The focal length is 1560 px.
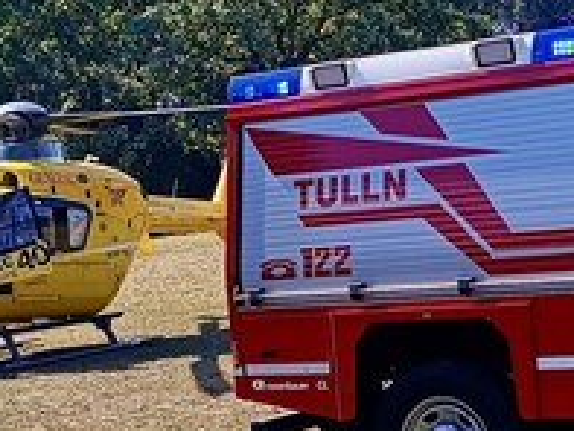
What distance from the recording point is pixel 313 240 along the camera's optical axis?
8.92 metres

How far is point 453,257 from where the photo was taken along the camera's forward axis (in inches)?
331

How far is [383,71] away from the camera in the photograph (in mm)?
8764

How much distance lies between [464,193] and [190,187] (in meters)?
47.5

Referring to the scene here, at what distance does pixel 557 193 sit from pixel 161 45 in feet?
151

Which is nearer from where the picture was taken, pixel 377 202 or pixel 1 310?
pixel 377 202

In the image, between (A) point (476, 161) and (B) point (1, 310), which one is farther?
(B) point (1, 310)

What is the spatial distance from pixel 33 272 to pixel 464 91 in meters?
12.4

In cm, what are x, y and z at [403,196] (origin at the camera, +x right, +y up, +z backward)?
(64, 10, -860)

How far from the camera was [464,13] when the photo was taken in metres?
62.2

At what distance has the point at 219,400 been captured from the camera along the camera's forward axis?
1453 centimetres

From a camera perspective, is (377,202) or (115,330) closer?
(377,202)

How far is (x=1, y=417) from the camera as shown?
14.8 metres

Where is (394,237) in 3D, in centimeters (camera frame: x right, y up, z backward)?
(59, -12, -861)

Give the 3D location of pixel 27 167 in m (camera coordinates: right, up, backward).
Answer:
(-3.31, 0.62, -20.01)

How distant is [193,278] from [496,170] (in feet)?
73.9

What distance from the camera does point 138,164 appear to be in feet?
177

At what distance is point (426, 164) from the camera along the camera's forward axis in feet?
27.9

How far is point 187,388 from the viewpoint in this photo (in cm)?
1557

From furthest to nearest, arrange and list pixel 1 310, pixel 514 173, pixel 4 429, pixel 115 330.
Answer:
pixel 115 330, pixel 1 310, pixel 4 429, pixel 514 173

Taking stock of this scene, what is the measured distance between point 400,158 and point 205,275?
877 inches

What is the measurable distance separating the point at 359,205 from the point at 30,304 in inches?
471

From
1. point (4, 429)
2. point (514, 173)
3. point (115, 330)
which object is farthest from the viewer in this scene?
point (115, 330)
